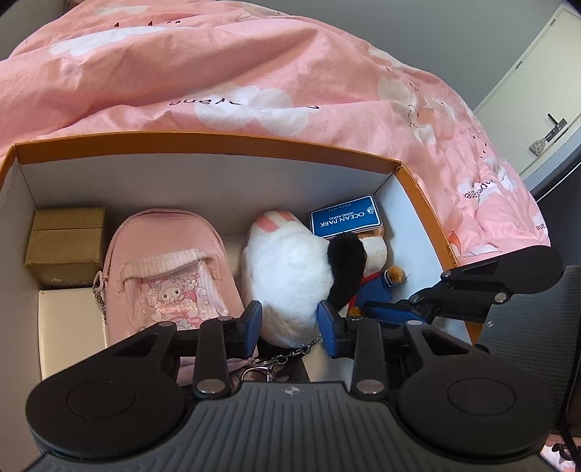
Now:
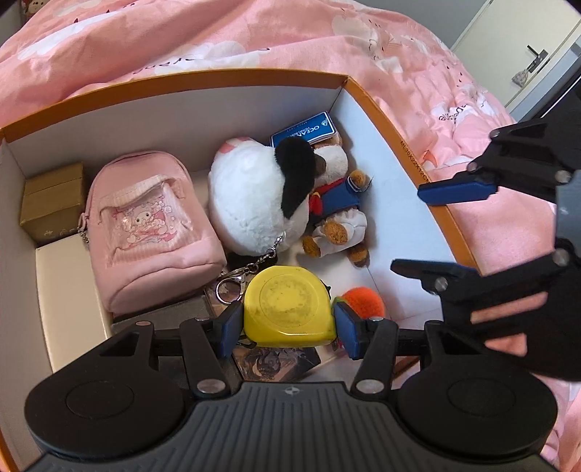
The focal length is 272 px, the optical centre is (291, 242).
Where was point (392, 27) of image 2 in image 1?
[425, 88]
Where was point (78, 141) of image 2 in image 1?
[103, 185]
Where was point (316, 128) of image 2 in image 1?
[361, 215]
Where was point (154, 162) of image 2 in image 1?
[188, 228]
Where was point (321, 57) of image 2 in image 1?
[369, 125]
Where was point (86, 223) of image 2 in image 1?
[104, 286]
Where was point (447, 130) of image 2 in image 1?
[471, 209]
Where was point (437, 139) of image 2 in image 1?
[462, 219]
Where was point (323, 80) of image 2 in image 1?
[379, 164]
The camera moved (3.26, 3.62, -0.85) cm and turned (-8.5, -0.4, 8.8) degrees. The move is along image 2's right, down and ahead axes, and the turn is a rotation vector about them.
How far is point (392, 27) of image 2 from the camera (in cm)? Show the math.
In image 1: (425, 88)
Lens distortion: too large to triangulate
Depth by eye ≈ 72.6 cm
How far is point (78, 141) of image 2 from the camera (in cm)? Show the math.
In image 1: (103, 185)
Lens distortion: too large to triangulate
Depth by eye ≈ 14.4 cm
